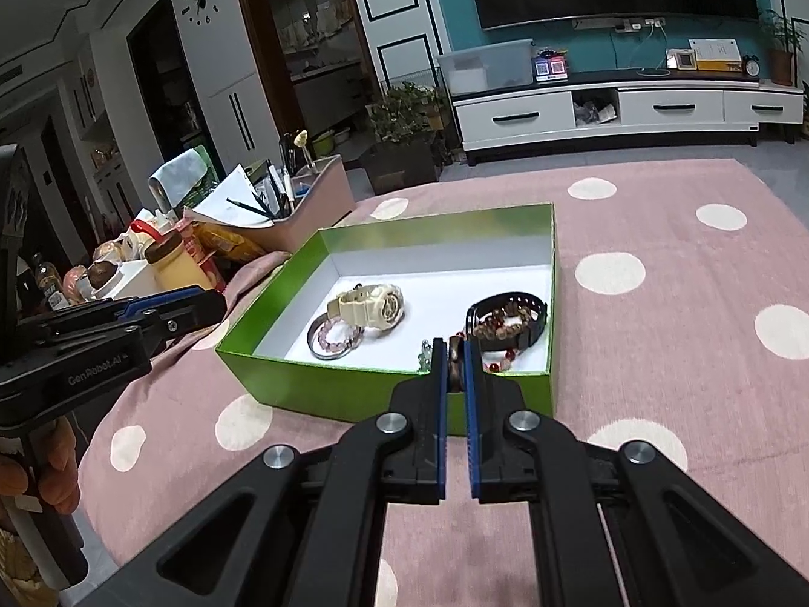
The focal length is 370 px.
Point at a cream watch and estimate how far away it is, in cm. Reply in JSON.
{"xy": [377, 307], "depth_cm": 33.5}
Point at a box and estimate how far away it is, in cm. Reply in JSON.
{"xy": [494, 66], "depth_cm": 167.0}
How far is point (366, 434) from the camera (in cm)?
7.5
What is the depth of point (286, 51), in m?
3.305
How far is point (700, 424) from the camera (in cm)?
19.5
